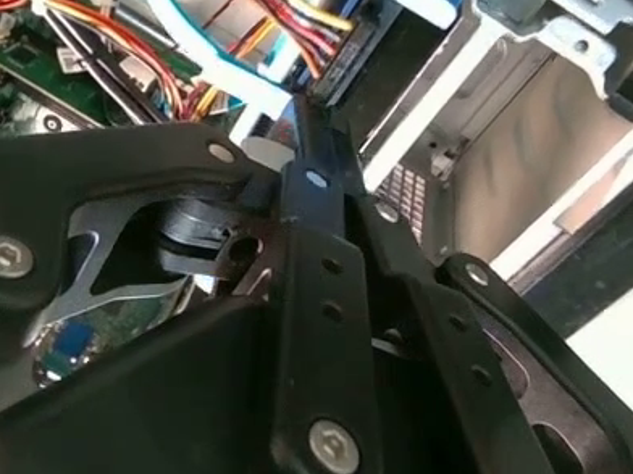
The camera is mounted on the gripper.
Pixel [2, 200] is less than 100 mm from camera, true?

yes

Find out if pixel [63, 413] is farther than 30 mm from the camera

yes

Of pixel [385, 274] and pixel [296, 299], which lies nearer to the camera?

pixel [296, 299]

How much is the distance from pixel [63, 413] to pixel [225, 8]? No need to be exact.

288 mm

Estimate the camera's range to pixel [15, 241]. No need to be exact.

74 mm

Depth to pixel [225, 8], please. No need to be exact.

317 mm

What is the depth value of pixel [112, 110]? No need to be exact.

310 mm

